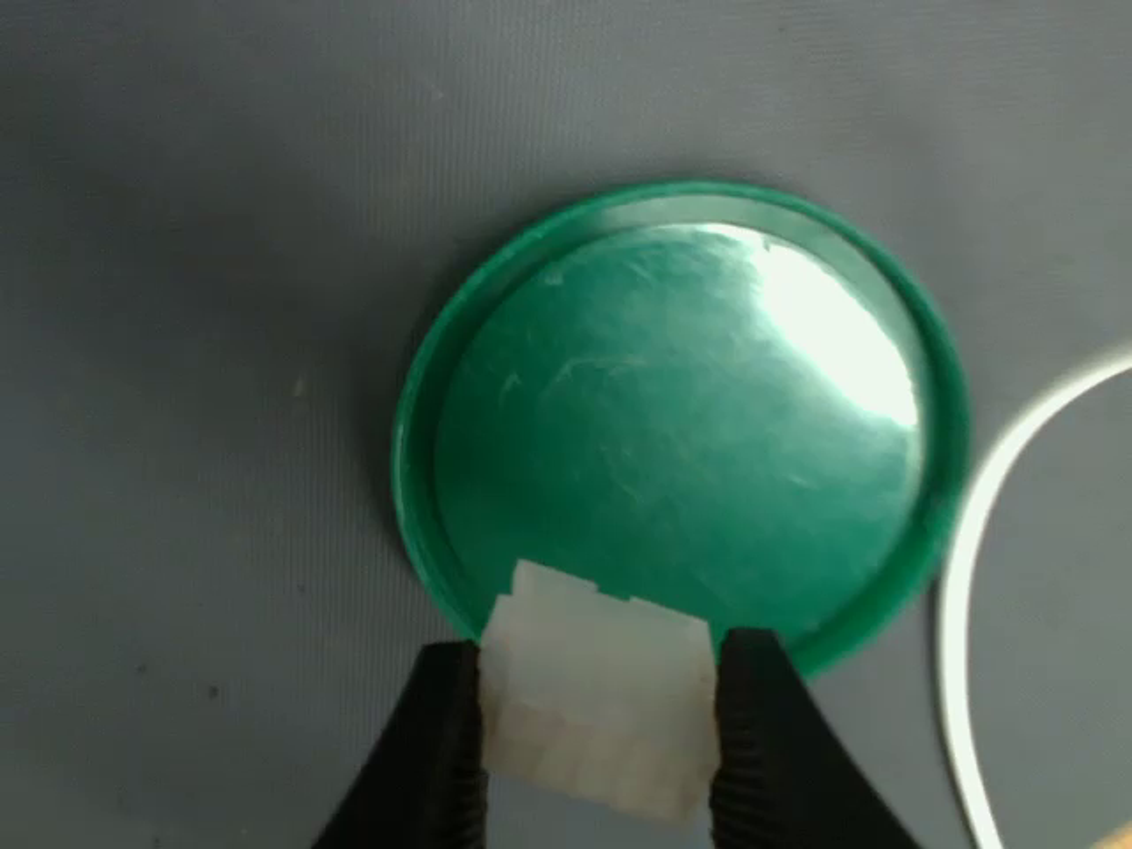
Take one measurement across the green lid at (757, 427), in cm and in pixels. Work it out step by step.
Real size ≈ 8.8 cm
Opposite edges: (401, 390), (968, 450)
Apparent size = √((968 - 401)² + (450 - 390)²) = 570 px
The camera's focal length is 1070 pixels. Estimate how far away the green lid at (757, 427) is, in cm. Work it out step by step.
Depth = focal length × real size / apparent size = 1070 × 8.8 / 570 = 16.5 cm
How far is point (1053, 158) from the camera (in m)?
0.15
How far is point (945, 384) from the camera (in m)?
0.16
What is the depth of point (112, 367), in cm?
16.4
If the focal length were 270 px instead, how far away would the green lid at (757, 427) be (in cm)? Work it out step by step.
Depth = focal length × real size / apparent size = 270 × 8.8 / 570 = 4.2 cm
